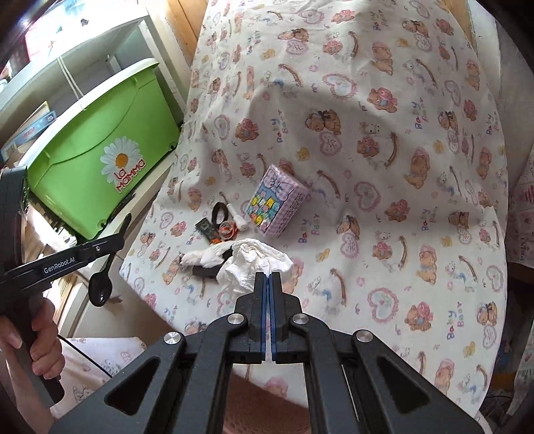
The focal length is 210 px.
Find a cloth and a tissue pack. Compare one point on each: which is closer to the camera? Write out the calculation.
Cloth: pixel (371, 101), depth ≈ 15.1 cm
Tissue pack: pixel (279, 195), depth ≈ 22.2 cm
Depths: 15.1 < 22.2
Closer: cloth
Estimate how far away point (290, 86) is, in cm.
17.0
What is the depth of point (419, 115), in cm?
14.6
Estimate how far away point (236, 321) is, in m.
0.08
